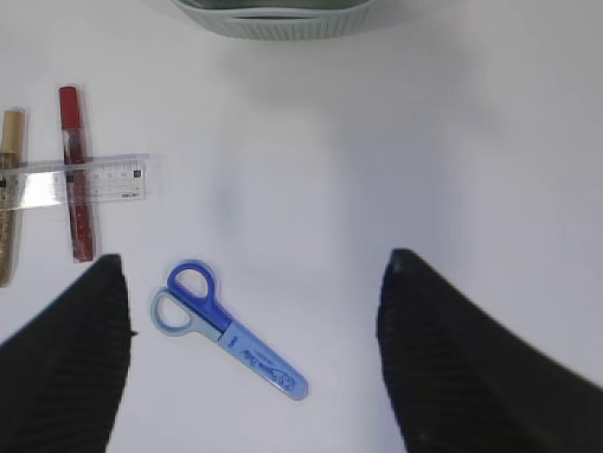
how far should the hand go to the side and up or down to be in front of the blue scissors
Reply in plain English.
Jog 0.023 m to the left and 0.206 m down.
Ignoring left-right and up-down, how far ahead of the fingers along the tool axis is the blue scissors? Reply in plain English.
About 0.220 m.
